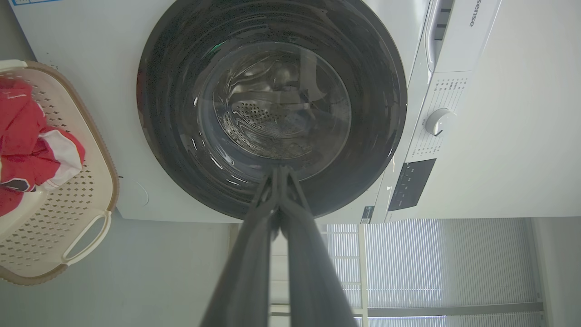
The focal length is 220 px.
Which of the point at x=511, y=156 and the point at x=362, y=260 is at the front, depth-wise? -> The point at x=511, y=156
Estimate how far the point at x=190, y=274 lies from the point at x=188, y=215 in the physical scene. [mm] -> Approximately 693 millimeters
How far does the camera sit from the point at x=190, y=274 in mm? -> Approximately 1106 millimeters
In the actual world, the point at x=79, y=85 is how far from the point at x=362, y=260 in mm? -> Approximately 1956 millimeters
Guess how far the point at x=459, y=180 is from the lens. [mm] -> Approximately 560 millimeters
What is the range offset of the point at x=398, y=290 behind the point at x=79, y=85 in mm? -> Approximately 1308 millimeters
